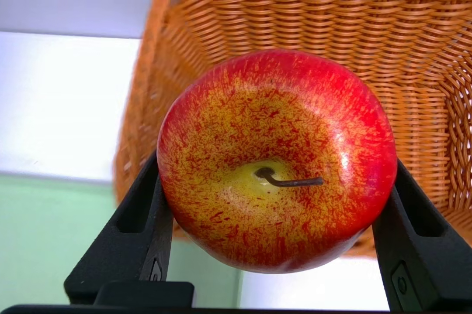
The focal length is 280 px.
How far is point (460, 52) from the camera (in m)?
0.232
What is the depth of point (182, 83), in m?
0.239
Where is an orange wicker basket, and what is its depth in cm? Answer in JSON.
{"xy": [432, 50], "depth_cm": 23.6}
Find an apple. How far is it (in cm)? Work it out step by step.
Position in the image: (276, 120)
Opposite edges: (165, 193), (390, 129)
Apparent size = √((390 - 165)² + (193 - 129)²) = 234 px
Actual size ≈ 6.9 cm
Depth = focal length · actual size / apparent size = 280 · 6.9 / 234 = 8.3 cm
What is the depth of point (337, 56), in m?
0.255
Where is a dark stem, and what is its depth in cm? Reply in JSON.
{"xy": [265, 172], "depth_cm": 8.2}
